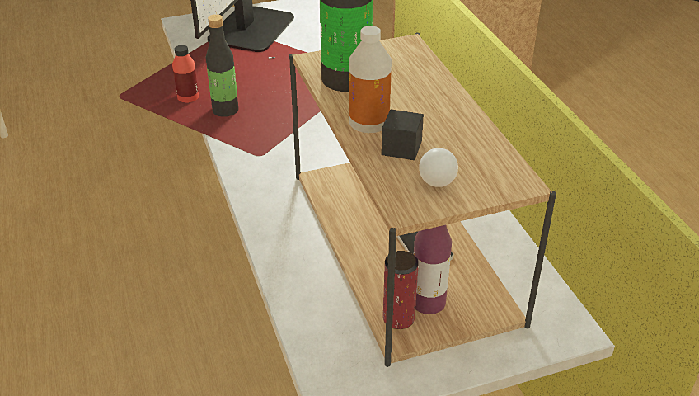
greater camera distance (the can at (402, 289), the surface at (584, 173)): The surface at (584, 173).
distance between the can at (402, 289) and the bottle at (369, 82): 33 centimeters.
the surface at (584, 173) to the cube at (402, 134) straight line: 58 centimeters.
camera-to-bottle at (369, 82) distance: 127 centimeters.
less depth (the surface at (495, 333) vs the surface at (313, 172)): The surface at (495, 333).
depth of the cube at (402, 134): 125 centimeters.
